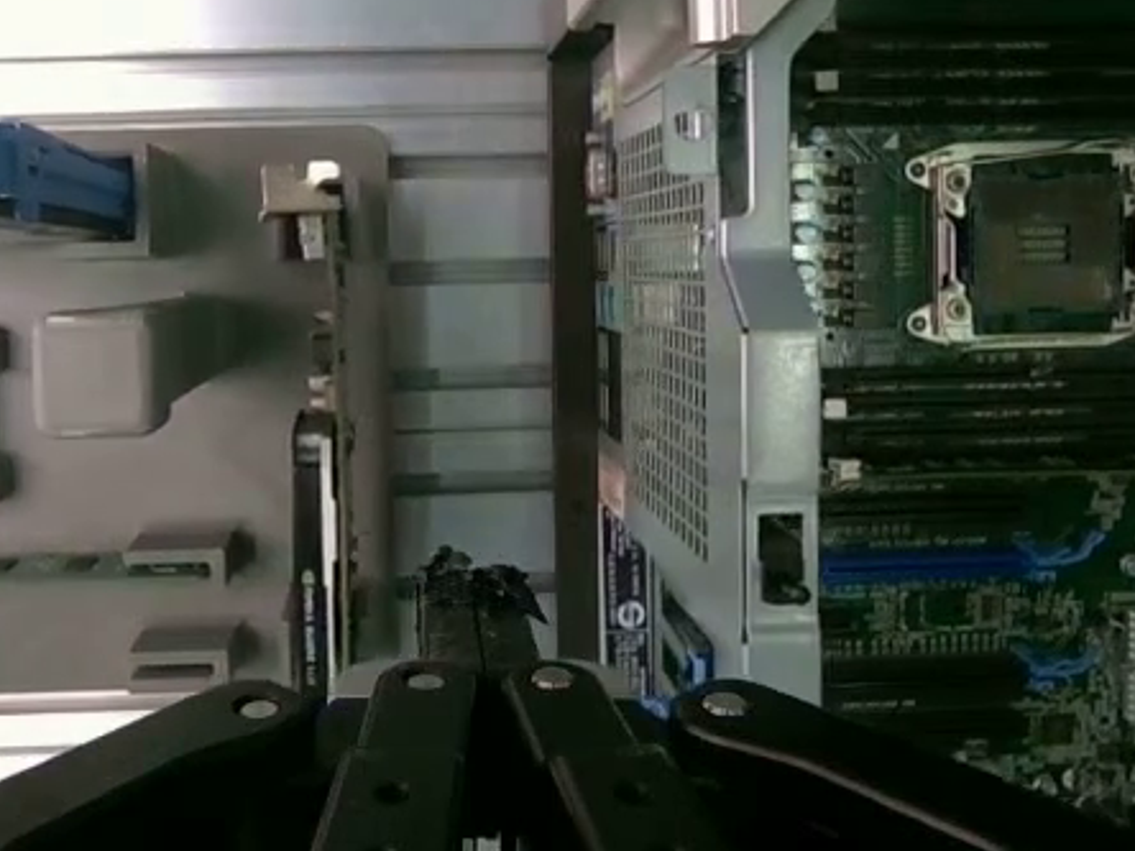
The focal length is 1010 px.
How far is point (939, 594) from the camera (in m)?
0.37
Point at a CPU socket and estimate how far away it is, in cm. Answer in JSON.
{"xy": [1046, 223], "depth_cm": 36.4}
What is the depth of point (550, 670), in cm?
11.4
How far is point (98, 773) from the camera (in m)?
0.09
